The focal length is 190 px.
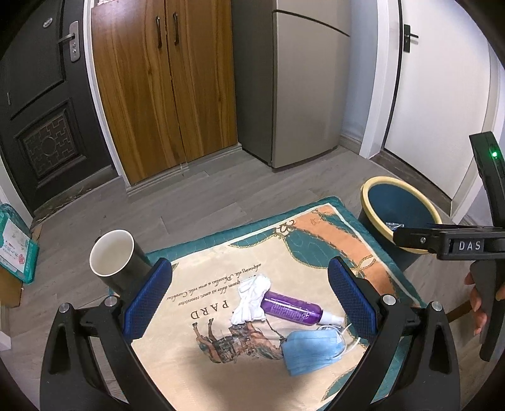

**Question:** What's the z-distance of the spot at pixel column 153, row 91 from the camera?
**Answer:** Roughly 60.3 cm.

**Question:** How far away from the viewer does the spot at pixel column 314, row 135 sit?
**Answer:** That's 93.5 cm.

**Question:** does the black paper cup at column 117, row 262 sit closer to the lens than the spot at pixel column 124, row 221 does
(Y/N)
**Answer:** Y

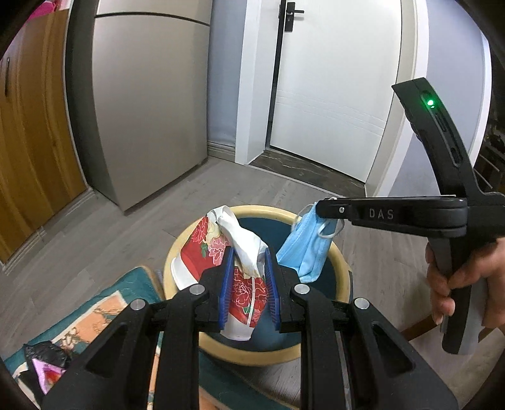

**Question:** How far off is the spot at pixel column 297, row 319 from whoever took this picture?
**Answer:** I'd estimate 6.5 cm.

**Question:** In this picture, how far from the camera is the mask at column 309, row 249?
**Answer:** About 18.3 cm.

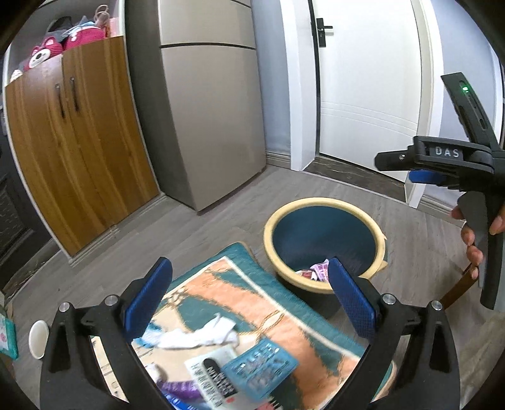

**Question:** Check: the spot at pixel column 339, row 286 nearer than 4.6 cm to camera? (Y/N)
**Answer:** N

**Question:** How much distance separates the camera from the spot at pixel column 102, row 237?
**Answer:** It's 72.1 cm away.

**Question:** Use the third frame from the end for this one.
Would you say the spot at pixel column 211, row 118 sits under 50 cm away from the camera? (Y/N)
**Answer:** N

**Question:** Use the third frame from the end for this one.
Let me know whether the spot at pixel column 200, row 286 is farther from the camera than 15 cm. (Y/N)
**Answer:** Y

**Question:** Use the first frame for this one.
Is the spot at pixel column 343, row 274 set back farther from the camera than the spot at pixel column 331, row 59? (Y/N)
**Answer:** N

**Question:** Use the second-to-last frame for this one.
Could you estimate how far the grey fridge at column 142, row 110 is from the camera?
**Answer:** Depth: 54.4 cm.

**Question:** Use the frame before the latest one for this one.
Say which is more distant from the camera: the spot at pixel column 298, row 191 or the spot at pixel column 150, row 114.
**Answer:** It's the spot at pixel column 298, row 191.

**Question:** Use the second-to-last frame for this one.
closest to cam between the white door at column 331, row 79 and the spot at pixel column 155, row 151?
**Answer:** The spot at pixel column 155, row 151 is the nearer one.

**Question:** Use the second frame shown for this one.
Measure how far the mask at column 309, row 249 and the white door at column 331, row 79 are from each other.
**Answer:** I get 107.6 cm.

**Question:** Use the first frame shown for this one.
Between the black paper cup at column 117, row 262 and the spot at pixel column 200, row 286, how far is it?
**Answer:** That's roughly 14.1 cm.

